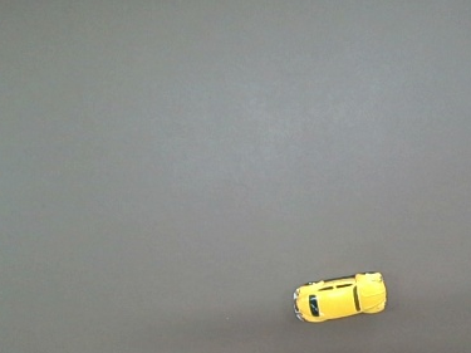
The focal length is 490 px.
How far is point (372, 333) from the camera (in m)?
0.599
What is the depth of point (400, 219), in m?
0.586
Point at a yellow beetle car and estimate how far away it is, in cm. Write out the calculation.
Position in the image: (344, 297)
Edges: (295, 305), (386, 289)
Span in pixels = √((386 − 295)² + (305 − 289)²) = 92 px
Physical span ≈ 10.9 cm
Depth = focal length × physical span ÷ span in pixels = 490 × 10.9 ÷ 92 = 58.1 cm
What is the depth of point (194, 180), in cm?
57.6
